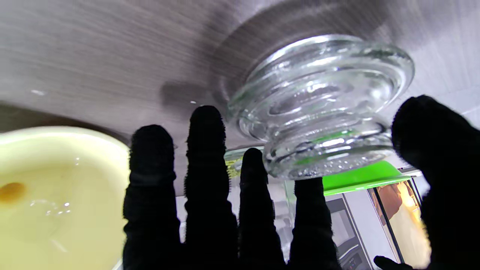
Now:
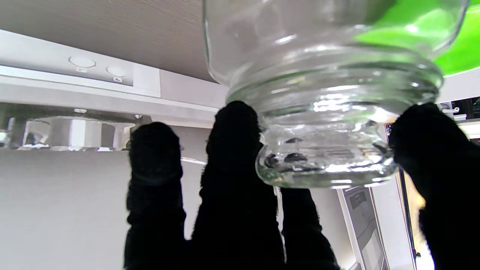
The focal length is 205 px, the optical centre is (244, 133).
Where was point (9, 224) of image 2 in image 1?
out of view
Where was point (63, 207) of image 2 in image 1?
out of view
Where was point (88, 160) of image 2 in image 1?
out of view
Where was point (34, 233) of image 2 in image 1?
out of view
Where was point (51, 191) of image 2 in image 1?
out of view
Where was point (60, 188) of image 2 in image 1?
out of view
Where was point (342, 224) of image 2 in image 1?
out of view
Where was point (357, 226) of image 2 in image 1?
out of view
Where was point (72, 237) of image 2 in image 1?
out of view
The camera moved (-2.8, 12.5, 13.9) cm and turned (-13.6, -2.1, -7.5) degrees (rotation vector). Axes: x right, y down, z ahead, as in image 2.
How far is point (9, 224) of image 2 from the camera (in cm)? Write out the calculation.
Same point in image 1: out of view, so can't triangulate
Depth by eye ≈ 20.2 cm
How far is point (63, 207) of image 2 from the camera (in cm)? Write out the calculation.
Same point in image 1: out of view, so can't triangulate
Depth by eye ≈ 23.2 cm
